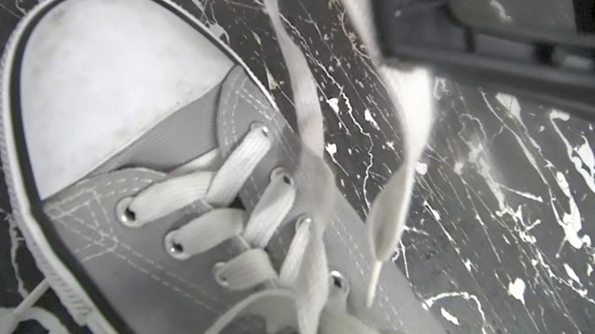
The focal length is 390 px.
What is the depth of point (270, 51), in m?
0.19
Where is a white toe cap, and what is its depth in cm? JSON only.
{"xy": [120, 62], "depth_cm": 11.7}
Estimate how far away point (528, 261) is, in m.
0.20
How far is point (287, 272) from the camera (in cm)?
11.0
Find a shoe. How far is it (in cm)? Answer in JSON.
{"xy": [186, 220], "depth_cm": 11.2}
